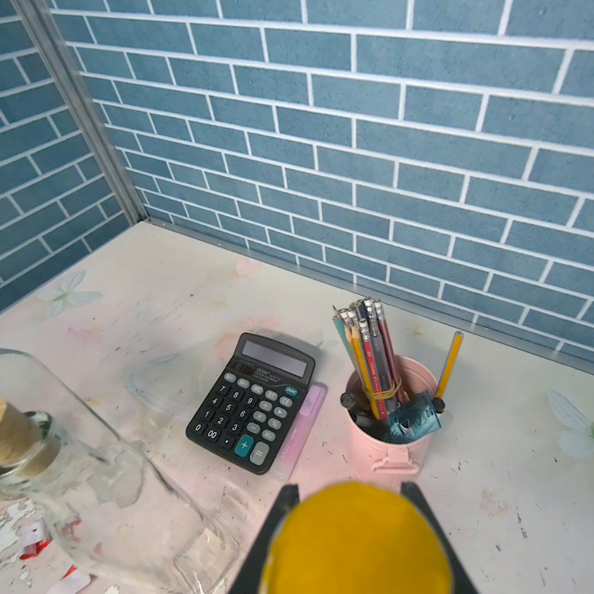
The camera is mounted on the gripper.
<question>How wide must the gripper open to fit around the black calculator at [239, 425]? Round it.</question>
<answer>12 cm</answer>
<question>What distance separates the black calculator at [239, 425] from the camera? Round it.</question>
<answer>42 cm</answer>
